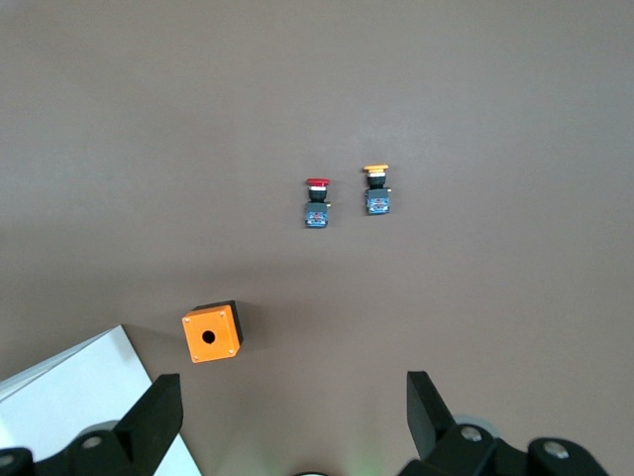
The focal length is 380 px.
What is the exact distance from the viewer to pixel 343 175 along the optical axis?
2.073 feet

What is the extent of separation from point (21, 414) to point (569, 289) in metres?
0.797

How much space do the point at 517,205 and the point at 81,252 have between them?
746 millimetres

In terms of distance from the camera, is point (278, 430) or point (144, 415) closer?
point (144, 415)

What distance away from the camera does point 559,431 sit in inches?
26.62

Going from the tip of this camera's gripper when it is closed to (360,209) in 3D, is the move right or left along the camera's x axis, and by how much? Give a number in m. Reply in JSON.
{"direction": "right", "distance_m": 0.079}

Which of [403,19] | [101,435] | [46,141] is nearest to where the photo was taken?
[101,435]

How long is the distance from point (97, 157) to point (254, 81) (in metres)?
0.294

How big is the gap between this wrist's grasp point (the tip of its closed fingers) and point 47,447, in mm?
453

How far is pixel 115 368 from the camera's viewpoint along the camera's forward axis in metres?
0.611

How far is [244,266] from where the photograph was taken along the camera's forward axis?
65.8 cm

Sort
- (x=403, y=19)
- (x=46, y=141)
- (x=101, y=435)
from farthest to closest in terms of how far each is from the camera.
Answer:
(x=46, y=141)
(x=403, y=19)
(x=101, y=435)

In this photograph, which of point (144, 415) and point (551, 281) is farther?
point (551, 281)

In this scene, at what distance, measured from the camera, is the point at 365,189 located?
633 mm

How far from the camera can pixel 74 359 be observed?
1.756 feet

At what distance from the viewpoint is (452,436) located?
4.18 inches

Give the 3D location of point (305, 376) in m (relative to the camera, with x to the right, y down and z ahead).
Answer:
(-0.024, 0.242, 0.679)

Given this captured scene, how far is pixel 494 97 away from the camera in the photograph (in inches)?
23.90

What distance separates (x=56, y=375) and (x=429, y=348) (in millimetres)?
560

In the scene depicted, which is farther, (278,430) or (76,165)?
(278,430)

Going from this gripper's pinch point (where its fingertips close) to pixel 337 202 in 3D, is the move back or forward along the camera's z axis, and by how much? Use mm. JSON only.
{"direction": "forward", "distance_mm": 474}

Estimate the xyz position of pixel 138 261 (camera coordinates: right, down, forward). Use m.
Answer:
(-0.314, 0.038, 0.662)

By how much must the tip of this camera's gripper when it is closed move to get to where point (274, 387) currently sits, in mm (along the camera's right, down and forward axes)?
(-68, 204, 520)

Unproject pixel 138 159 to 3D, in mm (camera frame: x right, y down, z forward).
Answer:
(-304, -135, 641)

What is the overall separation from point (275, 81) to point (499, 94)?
1.176ft

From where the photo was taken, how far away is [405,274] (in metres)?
0.649

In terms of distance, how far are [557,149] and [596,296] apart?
0.257 meters
